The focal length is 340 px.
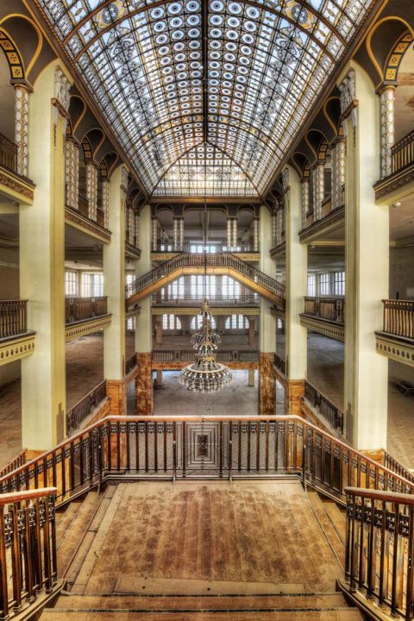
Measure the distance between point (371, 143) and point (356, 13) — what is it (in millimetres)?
2799

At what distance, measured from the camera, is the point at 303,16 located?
930 cm

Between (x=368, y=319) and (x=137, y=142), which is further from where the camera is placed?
(x=137, y=142)

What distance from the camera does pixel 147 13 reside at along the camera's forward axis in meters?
9.98

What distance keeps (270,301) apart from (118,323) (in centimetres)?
731

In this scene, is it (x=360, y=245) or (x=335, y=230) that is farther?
(x=335, y=230)

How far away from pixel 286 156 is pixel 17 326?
12267mm

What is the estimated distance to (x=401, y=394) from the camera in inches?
557

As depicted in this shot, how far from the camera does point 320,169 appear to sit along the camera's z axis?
42.1 ft

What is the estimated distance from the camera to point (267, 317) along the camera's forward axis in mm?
19516

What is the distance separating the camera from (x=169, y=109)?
15.2 metres

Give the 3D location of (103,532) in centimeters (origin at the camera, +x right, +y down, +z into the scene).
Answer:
(-140, 298, 459)

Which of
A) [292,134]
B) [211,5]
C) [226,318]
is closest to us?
[211,5]

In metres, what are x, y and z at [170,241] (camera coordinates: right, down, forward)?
(-2.56, -4.79, 23.88)

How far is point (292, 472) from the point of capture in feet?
19.5

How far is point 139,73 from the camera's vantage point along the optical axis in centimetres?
1216

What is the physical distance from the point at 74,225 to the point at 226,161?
12147mm

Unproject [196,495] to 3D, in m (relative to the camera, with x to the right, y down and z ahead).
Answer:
(-0.17, 2.92, 5.39)

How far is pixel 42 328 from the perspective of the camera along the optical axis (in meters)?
8.69

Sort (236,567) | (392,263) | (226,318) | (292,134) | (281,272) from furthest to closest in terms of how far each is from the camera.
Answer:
(281,272), (226,318), (392,263), (292,134), (236,567)

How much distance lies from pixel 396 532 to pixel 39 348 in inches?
326

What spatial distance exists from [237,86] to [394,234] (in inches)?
345

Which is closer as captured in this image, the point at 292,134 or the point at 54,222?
the point at 54,222
